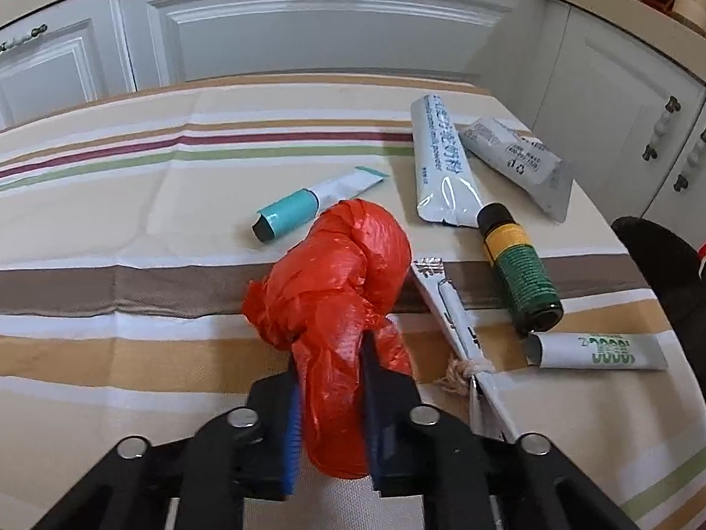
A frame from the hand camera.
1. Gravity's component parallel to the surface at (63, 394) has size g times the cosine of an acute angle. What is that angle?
90 deg
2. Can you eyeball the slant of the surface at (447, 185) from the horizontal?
19 deg
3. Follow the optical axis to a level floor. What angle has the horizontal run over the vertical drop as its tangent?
40 deg
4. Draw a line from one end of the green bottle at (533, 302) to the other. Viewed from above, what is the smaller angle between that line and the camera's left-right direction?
80 deg
